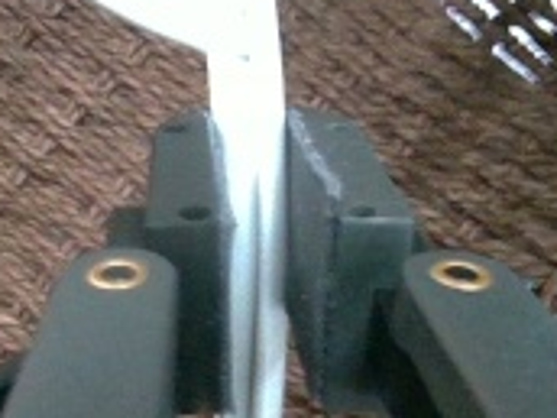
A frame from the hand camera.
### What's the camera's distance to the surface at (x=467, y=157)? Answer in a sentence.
The depth is 21.6 cm.

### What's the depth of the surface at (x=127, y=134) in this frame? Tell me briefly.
19.7 cm from the camera.

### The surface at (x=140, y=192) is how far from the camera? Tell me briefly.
19.5 cm from the camera.

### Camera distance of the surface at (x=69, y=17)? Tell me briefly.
Roughly 20.0 cm.

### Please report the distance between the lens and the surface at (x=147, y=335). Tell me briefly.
Roughly 6.8 cm.

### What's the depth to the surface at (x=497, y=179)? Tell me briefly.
21.6 cm, roughly.

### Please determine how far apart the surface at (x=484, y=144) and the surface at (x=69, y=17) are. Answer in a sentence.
That's roughly 12.8 cm.

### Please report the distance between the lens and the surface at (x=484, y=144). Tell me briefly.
21.7 cm or so.

